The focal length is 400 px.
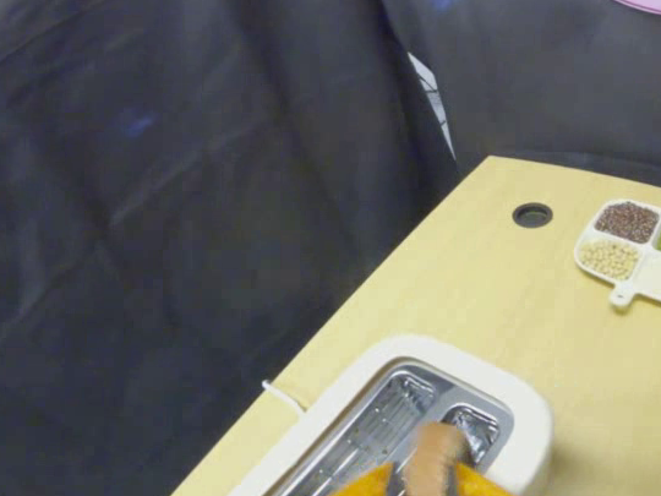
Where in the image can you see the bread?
[427,489]

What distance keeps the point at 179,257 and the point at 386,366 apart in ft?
1.41

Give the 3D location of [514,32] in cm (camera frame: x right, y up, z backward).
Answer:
(23.3, 37.8, -46.4)

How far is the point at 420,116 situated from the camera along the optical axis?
2.187ft

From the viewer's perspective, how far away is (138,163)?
48.0 cm

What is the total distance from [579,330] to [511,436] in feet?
0.82

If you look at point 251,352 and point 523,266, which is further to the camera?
point 251,352

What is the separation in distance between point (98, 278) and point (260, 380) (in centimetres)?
35.0

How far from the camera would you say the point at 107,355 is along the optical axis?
0.51 m

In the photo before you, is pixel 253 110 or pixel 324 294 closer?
pixel 253 110

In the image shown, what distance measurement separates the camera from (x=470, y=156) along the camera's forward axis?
68.1 cm

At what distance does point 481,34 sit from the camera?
499mm

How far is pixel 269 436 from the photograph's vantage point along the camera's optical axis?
14.41 inches

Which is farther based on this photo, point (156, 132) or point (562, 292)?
point (156, 132)

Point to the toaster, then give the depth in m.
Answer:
(534, 434), 0.127 m

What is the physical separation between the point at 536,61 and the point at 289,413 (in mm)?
621

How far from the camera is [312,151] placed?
604 mm

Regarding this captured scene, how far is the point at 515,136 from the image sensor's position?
0.59 m

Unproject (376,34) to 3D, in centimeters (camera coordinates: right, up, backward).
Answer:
(4.7, 40.3, -56.9)
